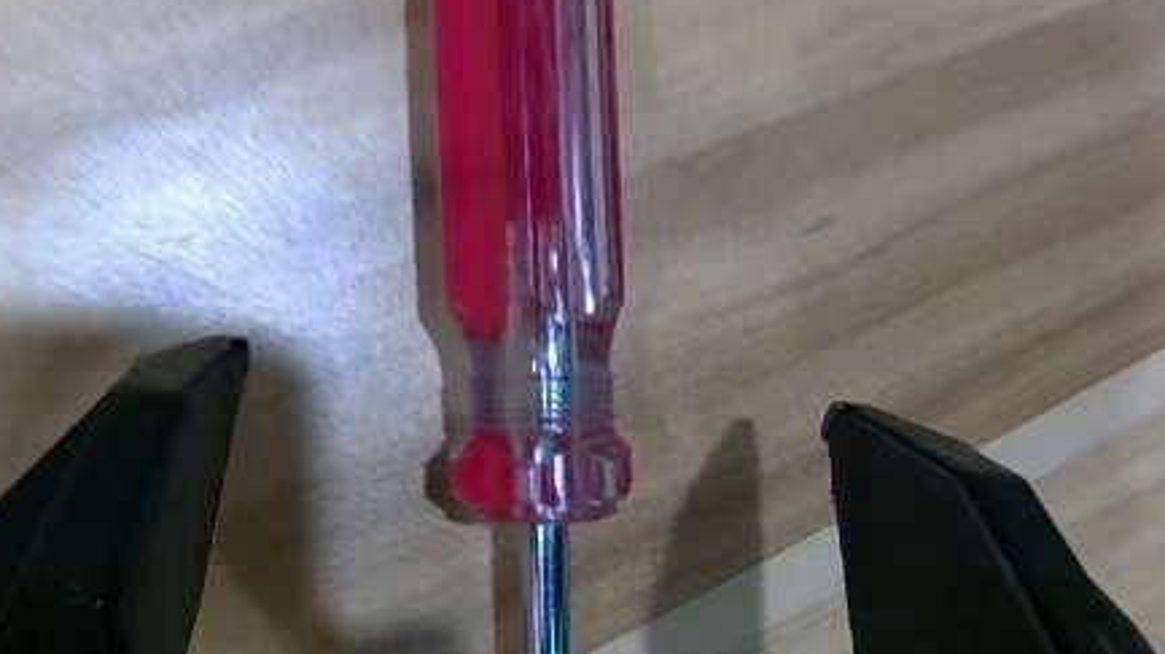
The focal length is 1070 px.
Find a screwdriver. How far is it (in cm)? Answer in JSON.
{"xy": [523, 283], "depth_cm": 11.6}
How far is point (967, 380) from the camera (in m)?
0.14
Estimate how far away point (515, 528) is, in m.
0.13
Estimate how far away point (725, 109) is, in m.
0.14
